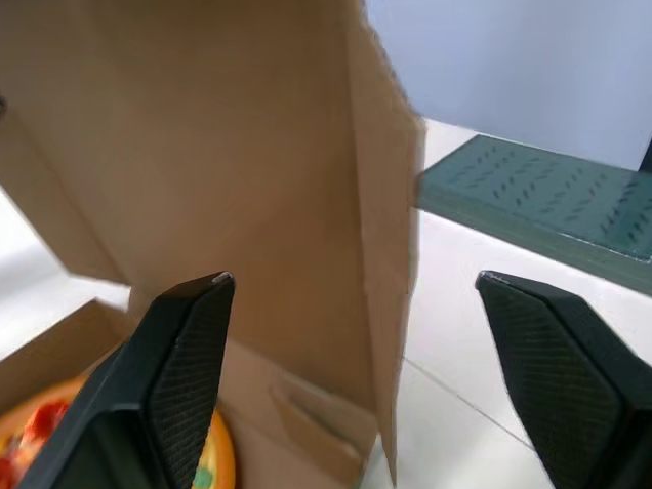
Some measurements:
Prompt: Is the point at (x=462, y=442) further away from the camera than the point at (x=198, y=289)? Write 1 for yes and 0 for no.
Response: 1

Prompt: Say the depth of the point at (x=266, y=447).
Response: About 22.7 cm

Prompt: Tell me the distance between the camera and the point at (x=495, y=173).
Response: About 44.9 cm

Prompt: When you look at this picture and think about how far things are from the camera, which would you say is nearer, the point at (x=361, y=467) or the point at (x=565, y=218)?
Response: The point at (x=361, y=467)

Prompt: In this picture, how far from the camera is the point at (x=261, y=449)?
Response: About 22.7 cm

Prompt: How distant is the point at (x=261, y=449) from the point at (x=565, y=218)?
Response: About 32.9 cm

